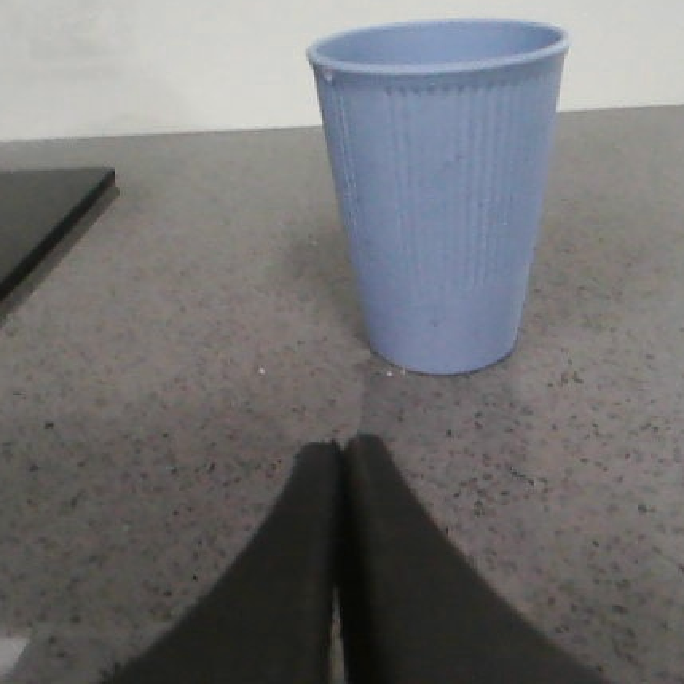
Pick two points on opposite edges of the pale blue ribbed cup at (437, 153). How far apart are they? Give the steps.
Real size ~ 12.5 cm
Edge pixels: (437, 21), (437, 373)
Size in the image = 373 - 21 = 352 px
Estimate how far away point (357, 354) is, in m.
0.289
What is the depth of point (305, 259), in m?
0.370
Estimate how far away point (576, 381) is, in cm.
26.5
